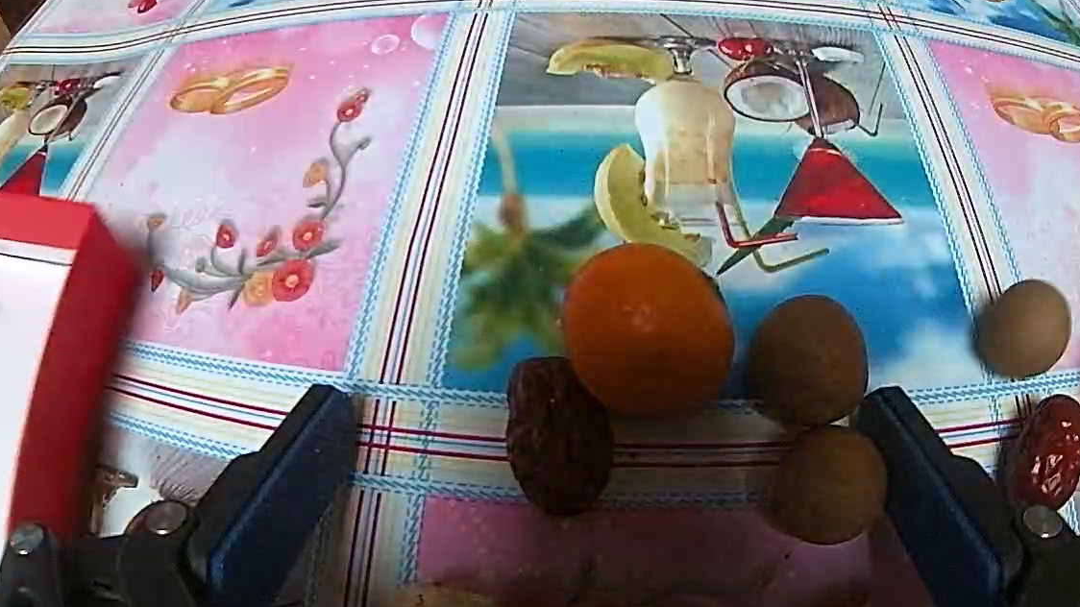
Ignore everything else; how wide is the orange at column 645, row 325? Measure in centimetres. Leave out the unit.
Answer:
2.8
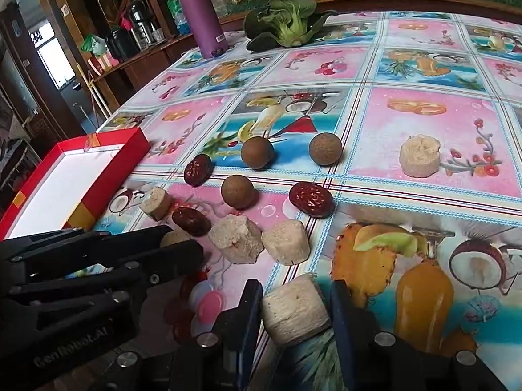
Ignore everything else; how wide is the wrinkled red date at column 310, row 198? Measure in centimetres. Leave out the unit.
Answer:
1.8
